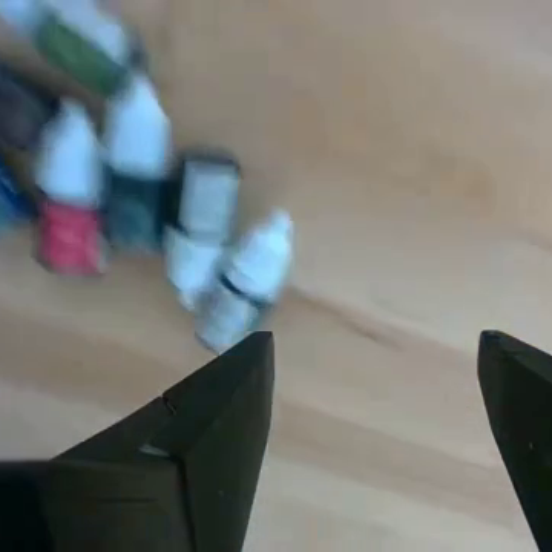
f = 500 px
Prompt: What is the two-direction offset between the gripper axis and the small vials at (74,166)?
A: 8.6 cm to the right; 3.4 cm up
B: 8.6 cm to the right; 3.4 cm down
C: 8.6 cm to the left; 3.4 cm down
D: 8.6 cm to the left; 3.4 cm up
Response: D: 8.6 cm to the left; 3.4 cm up

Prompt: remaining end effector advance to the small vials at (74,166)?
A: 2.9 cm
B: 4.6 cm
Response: B: 4.6 cm

